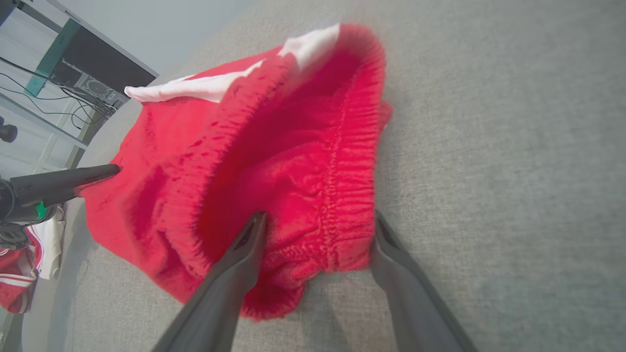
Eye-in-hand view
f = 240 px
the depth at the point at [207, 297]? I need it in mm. 66 millimeters
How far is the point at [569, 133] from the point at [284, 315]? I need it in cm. 12.9 centimeters
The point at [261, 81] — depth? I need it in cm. 8.8 centimeters
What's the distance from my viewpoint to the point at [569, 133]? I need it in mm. 77 millimeters
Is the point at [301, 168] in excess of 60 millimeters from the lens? yes
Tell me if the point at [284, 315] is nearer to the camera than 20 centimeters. yes
